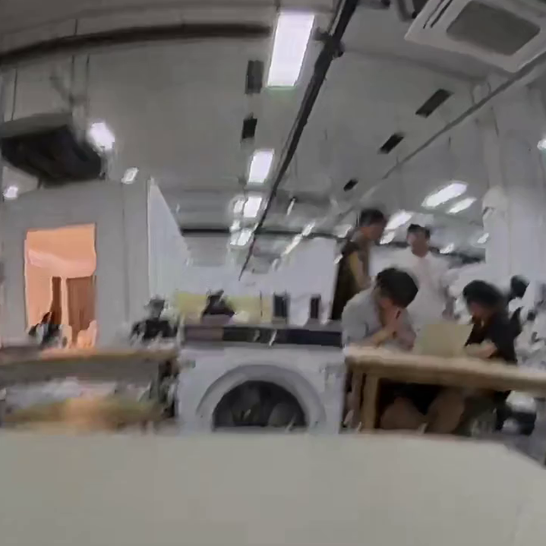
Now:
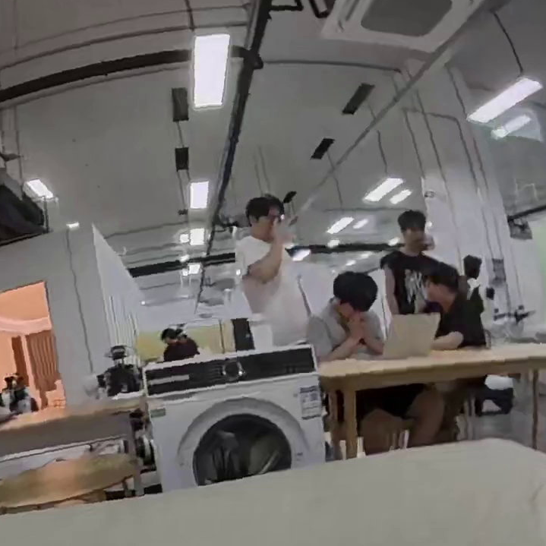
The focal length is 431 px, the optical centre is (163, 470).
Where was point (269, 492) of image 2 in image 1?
[278, 448]
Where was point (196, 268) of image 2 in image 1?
[246, 237]
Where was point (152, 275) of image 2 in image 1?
[201, 236]
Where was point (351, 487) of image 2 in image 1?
[353, 456]
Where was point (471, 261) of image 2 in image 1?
[519, 282]
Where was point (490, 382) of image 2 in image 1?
[513, 400]
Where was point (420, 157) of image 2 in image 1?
[486, 171]
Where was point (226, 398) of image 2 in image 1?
[254, 361]
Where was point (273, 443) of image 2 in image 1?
[292, 411]
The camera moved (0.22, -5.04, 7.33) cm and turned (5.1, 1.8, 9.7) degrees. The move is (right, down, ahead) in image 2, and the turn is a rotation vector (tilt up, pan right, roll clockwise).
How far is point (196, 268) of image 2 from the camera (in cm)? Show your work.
In image 1: (246, 237)
Lens distortion: too large to triangulate
Depth by eye: about 759.9 cm
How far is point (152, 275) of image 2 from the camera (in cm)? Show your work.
In image 1: (201, 236)
Lens distortion: too large to triangulate
Depth by eye: about 765.7 cm
